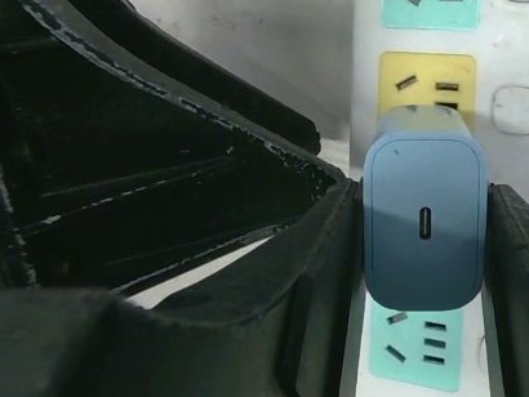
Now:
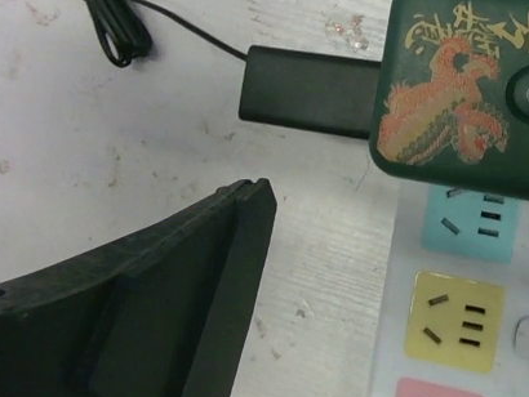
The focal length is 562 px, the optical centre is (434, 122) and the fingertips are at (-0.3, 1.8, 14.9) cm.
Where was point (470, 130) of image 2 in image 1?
out of view
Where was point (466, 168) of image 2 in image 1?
out of view
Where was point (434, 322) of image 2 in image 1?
[404, 104]
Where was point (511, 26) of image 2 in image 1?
out of view
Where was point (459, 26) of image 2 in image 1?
out of view
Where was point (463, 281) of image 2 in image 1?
[430, 56]
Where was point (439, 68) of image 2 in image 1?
out of view
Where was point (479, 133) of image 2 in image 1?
out of view
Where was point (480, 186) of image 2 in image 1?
out of view
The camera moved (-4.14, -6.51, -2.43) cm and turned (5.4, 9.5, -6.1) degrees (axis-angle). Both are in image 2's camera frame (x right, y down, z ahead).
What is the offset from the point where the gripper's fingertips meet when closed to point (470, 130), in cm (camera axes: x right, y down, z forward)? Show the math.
In image 1: out of view, so can't triangulate
Estimated depth ≈ 15.0 cm
Right of the camera = (x - centre x) × depth / focal length = (470 - 434) × 15.0 / 562 = 1.0 cm
Down from the camera = (y - centre y) × depth / focal length = (130 - 122) × 15.0 / 562 = 0.2 cm
From the fingertips = (right, down, depth) - fingertips = (1.0, 0.2, 15.0) - (-0.3, 1.8, 14.9) = (1.3, -1.6, 0.1) cm
Between the fingers? maybe
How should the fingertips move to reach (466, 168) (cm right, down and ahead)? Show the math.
In image 1: out of view, so can't triangulate
Estimated depth ≈ 15.0 cm
Right of the camera = (x - centre x) × depth / focal length = (466 - 434) × 15.0 / 562 = 0.9 cm
Down from the camera = (y - centre y) × depth / focal length = (168 - 122) × 15.0 / 562 = 1.2 cm
From the fingertips = (right, down, depth) - fingertips = (0.9, 1.2, 15.0) - (-0.3, 1.8, 14.9) = (1.2, -0.6, 0.1) cm
Between the fingers? maybe
